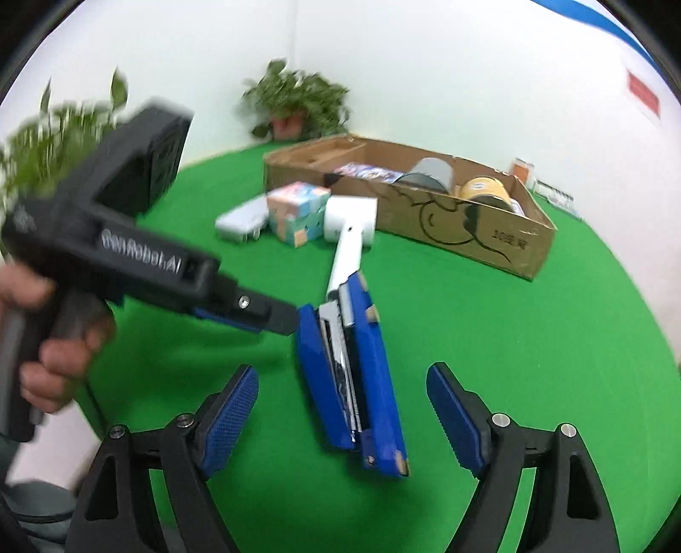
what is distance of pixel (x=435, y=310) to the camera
24.3cm.

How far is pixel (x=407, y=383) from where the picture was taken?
18.0cm.

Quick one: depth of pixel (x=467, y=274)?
29.6cm.

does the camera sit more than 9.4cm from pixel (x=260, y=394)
Yes.

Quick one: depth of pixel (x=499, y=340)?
21.6cm.

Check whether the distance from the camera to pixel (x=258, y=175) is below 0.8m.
Yes.

